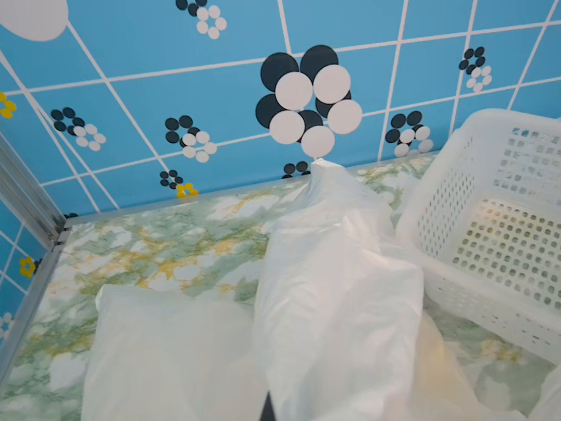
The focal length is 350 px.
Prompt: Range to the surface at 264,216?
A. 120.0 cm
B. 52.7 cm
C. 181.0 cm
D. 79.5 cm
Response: B

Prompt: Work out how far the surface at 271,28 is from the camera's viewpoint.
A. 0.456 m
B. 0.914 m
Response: A

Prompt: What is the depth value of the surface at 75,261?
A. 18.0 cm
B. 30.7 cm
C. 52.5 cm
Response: C

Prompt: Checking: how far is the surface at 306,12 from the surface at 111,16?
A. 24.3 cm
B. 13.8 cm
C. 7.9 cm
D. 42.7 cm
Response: A

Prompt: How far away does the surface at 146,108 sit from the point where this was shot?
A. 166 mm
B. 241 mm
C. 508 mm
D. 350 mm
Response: C

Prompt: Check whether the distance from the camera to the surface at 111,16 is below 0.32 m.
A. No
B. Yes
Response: A

